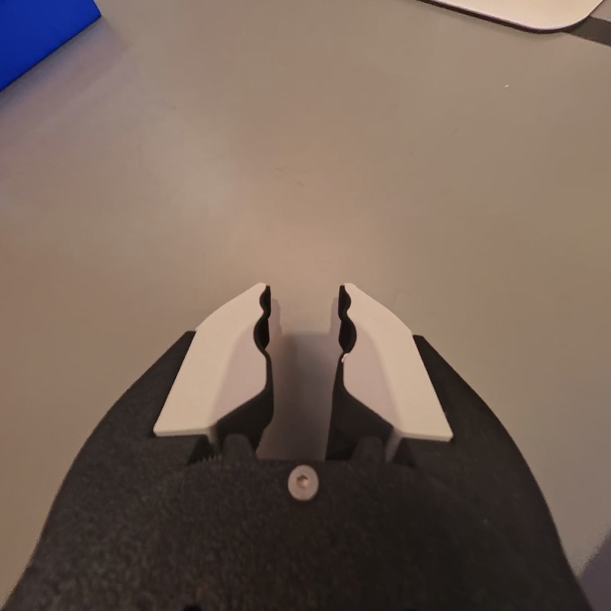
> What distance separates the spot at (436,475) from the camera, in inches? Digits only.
2.1
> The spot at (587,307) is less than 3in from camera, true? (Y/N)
N
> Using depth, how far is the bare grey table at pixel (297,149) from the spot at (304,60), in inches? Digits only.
4.3
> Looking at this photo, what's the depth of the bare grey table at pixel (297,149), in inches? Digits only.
8.5
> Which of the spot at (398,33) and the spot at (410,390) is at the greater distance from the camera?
spot at (398,33)
